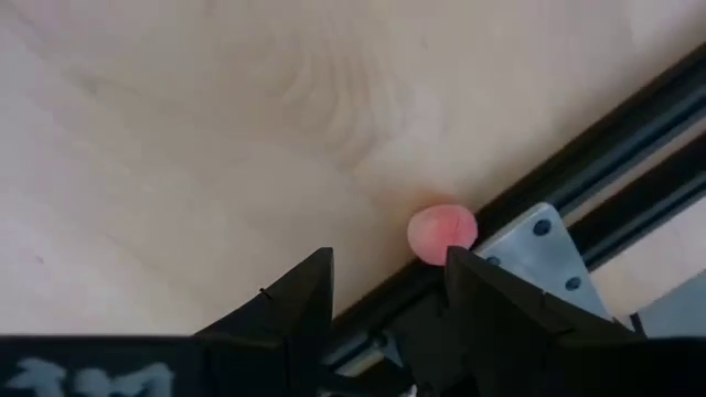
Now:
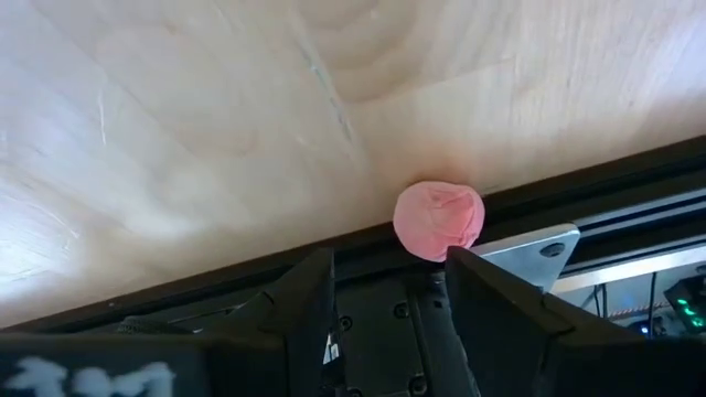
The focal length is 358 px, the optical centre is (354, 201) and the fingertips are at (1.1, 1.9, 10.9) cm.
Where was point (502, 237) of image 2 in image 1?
[495, 231]
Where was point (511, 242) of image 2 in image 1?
[503, 231]
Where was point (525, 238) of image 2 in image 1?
[515, 227]
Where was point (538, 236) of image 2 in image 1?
[524, 221]
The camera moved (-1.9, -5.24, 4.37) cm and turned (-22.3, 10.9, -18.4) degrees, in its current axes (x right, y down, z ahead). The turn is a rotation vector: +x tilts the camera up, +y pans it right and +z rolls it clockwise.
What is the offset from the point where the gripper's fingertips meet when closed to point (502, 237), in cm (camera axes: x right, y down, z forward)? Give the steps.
Same point in image 1: (495, 231)
Lens distortion: small
Without the rotation = (495, 231) rotated by (22.3, -10.9, 18.4) degrees = (430, 124)
Disparity in y = 124 - 237 = -113 px
Pixels from centre = 124 - 201 = -77 px
Depth = (focal length * move down - pixels from centre * move ahead) / disparity = (358 * (-5.24) - (-77) * 4.37) / (-113) = (-1875.92 - (-336.49)) / (-113) = -1539.43 / (-113) = 13.6 cm
Right of the camera = (x - centre x) * depth / focal length = (502 - 354) * 13.6 / 358 = 5.6 cm
Down from the camera = (y - centre y) * depth / focal length = (237 - 201) * 13.6 / 358 = 1.4 cm
Offset = (right, down, depth) - fingertips = (5.6, 1.4, 13.6) - (1.1, 1.9, 10.9) = (4.5, -0.5, 2.7) cm
Would closing now pinch that exact spot? no
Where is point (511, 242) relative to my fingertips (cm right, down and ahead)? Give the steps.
Same point in image 1: (503, 231)
Lens distortion: small
Without the rotation = (503, 231) rotated by (22.3, -10.9, 18.4) degrees = (436, 127)
Disparity in y = 127 - 242 = -115 px
Pixels from centre = 127 - 201 = -74 px
Depth = (focal length * move down - pixels from centre * move ahead) / disparity = (358 * (-5.24) - (-74) * 4.37) / (-115) = (-1875.92 - (-323.38)) / (-115) = -1552.54 / (-115) = 13.5 cm
Right of the camera = (x - centre x) * depth / focal length = (511 - 354) * 13.5 / 358 = 5.9 cm
Down from the camera = (y - centre y) * depth / focal length = (242 - 201) * 13.5 / 358 = 1.5 cm
Offset = (right, down, depth) - fingertips = (5.9, 1.5, 13.5) - (1.1, 1.9, 10.9) = (4.8, -0.4, 2.6) cm
Would closing now pinch that exact spot? no
